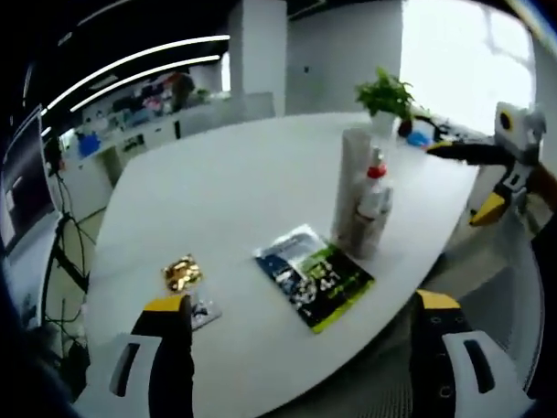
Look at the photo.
From where the picture was taken, point (337, 80) is about 88.9 inches away.
The estimated distance from point (302, 251) to point (216, 158) is 19.4 inches.
Between point (283, 176) and point (286, 346), the one lying at greater depth is point (283, 176).
